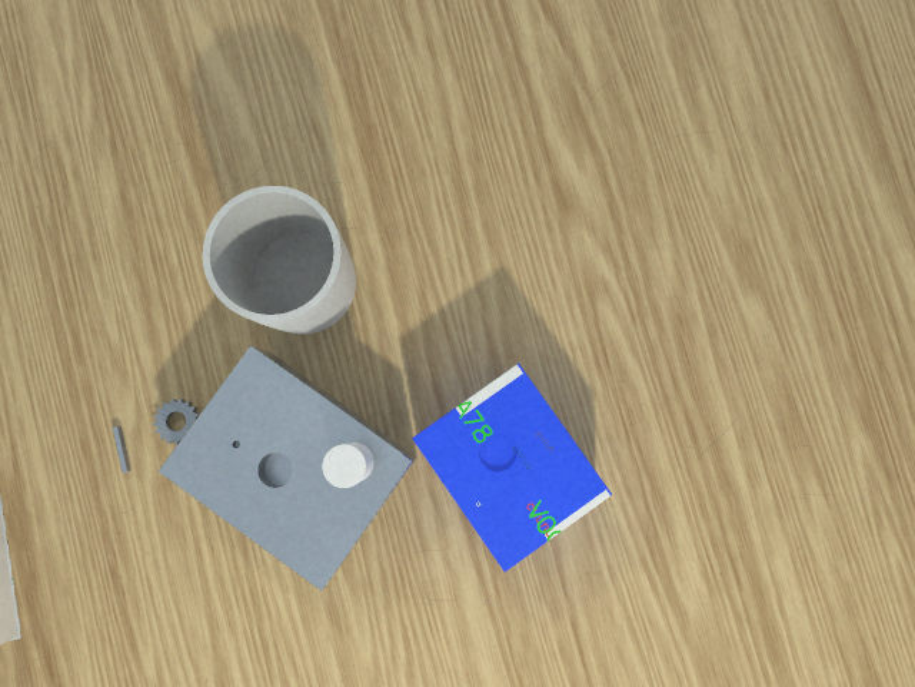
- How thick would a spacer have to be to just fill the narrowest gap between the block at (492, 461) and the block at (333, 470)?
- 0.8 cm.
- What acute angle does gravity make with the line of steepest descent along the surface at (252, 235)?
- 2°.
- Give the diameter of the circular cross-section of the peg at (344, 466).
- 2.6 cm.
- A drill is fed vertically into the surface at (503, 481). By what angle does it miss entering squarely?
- 0°.
